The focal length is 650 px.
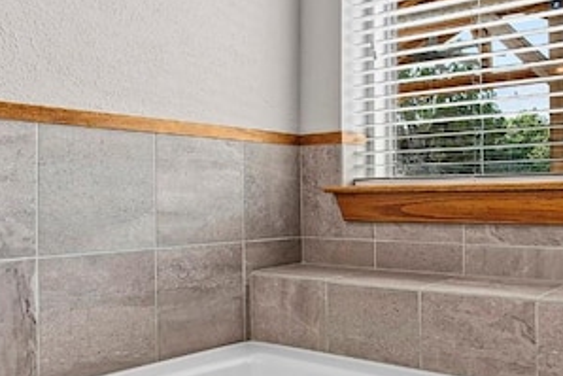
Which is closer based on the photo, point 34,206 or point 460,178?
point 34,206

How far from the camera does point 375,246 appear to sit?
209cm

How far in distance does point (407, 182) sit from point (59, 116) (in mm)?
1014

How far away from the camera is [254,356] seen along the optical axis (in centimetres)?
188

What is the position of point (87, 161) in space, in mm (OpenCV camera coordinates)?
(-475, -64, 1759)

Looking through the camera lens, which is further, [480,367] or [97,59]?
[97,59]

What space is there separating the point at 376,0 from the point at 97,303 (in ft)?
4.25

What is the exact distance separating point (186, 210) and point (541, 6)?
1.19 metres

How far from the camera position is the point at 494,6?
1898 millimetres

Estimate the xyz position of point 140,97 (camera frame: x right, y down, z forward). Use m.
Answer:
(-0.37, -0.25, 1.88)

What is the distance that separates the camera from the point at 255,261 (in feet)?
7.05

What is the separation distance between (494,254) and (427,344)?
0.37 metres

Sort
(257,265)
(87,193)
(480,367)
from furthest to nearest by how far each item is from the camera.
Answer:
(257,265) > (87,193) > (480,367)

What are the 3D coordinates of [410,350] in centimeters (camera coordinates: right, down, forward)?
(33, 42, 163)

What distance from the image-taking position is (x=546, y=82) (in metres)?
1.77

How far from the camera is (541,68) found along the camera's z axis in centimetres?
181

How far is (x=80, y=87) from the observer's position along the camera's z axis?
5.76 ft

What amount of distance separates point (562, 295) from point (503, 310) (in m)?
0.14

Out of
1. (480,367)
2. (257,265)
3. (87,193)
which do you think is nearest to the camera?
(480,367)

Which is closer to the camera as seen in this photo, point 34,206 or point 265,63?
point 34,206

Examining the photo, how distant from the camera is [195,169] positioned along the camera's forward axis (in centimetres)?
200

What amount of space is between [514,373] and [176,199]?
1055 millimetres

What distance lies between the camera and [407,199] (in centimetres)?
198
